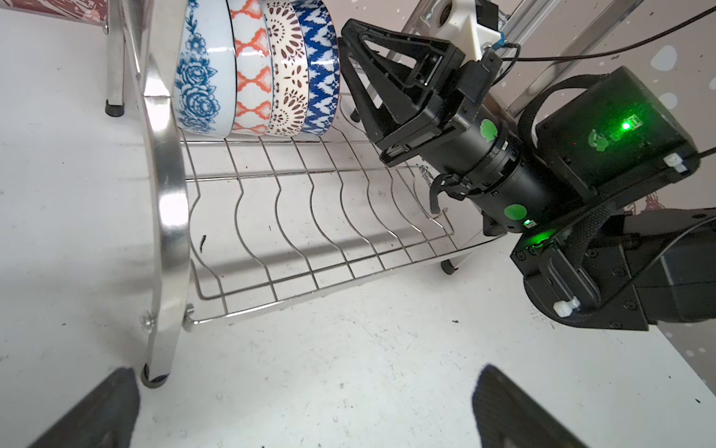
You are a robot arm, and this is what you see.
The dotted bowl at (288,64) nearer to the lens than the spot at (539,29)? yep
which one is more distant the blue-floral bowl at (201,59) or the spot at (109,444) the blue-floral bowl at (201,59)
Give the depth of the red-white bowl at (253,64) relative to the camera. roughly 8.6 in
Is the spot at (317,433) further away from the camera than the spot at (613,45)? nope
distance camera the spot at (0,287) roughly 7.2 in
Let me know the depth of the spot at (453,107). roughly 9.2 in
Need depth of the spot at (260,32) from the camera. roughly 8.5 in
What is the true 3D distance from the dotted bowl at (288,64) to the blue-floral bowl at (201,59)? roughly 2.6 in
